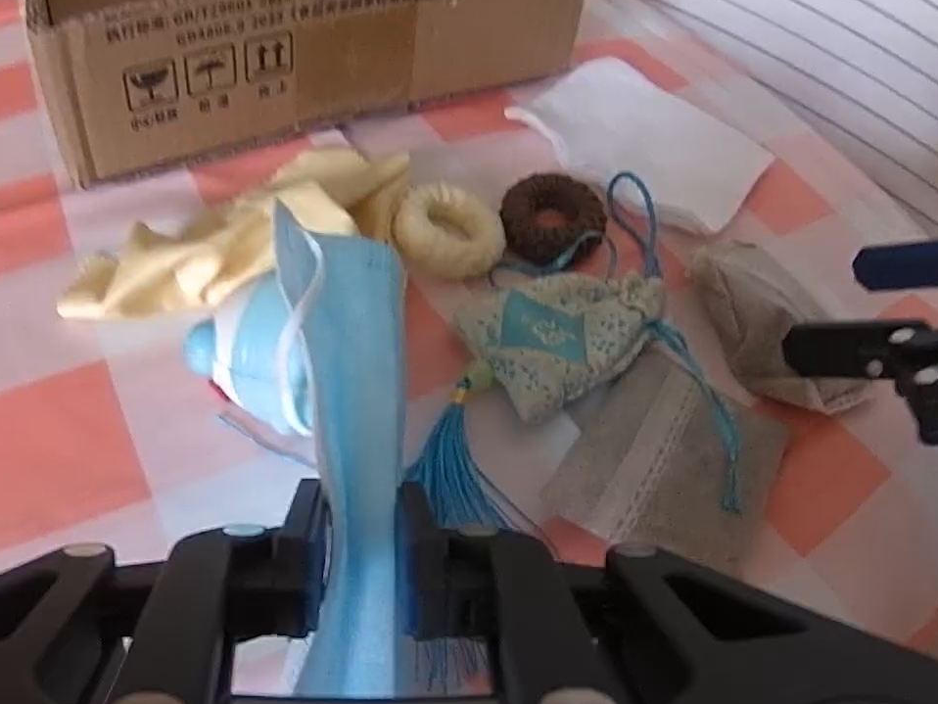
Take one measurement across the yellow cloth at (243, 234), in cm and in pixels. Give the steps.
Real size ≈ 14.0 cm
Edges: (58, 306), (408, 171)
Size in pixels = √((408 - 58)² + (306 - 171)²) = 375 px
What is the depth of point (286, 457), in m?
0.217
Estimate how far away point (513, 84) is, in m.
0.359
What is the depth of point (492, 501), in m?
0.205
